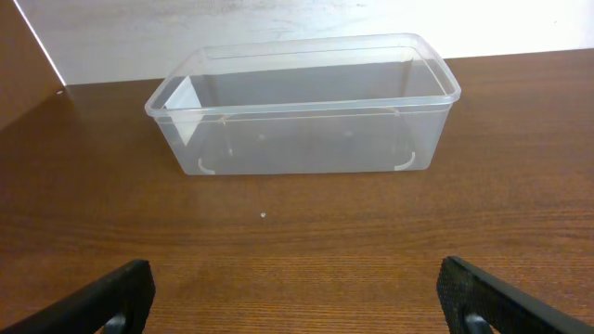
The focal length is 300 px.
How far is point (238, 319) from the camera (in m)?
0.238
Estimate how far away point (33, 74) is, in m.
0.594
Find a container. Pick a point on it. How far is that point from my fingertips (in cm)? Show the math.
Where the fingertips would meet: pixel (294, 274), depth ≈ 9.5 cm
Container: pixel (327, 105), depth ≈ 29.1 cm
Forward = object depth − fingertip depth = 29.1 − 9.5 = 19.6 cm
Right of the fingertips ≈ 2.9 cm
Down from the fingertips ≈ -9.4 cm
Distance = √(forward² + right² + down²) = √(19.6² + 2.9² + (-9.4)²) = 21.9 cm
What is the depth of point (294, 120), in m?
0.306
